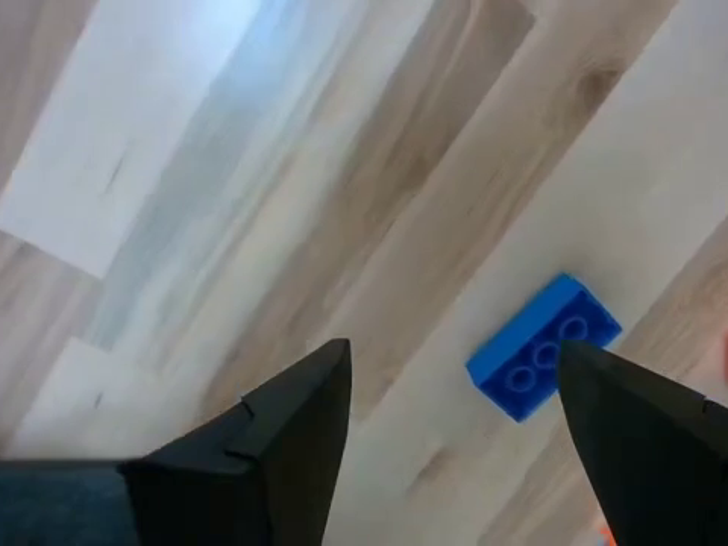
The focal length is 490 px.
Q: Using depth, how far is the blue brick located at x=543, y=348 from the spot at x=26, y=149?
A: roughly 21.8 cm
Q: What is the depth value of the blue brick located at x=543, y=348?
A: roughly 21.0 cm
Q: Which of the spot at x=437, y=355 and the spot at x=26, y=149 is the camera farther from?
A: the spot at x=437, y=355
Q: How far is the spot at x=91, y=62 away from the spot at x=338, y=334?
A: roughly 13.9 cm
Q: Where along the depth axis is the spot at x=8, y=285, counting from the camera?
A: roughly 20.7 cm
